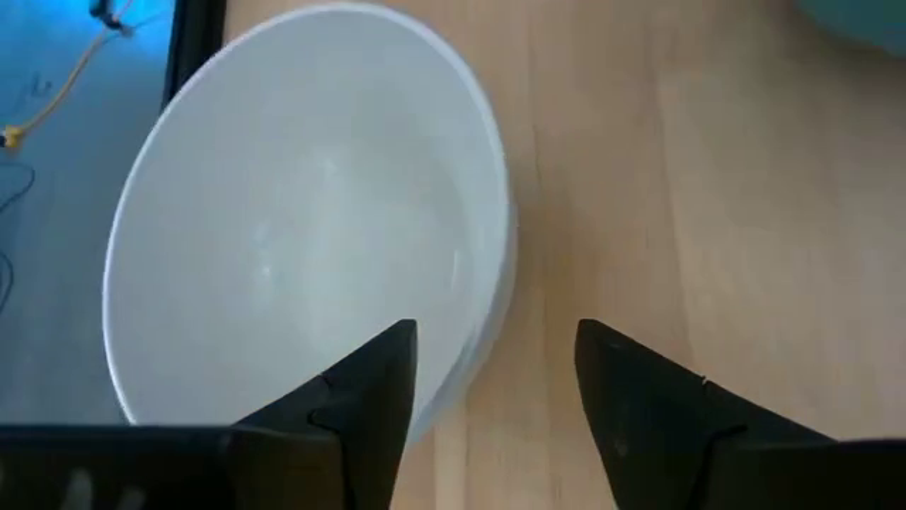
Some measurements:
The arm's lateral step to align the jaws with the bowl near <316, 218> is 0.069 m to the left.
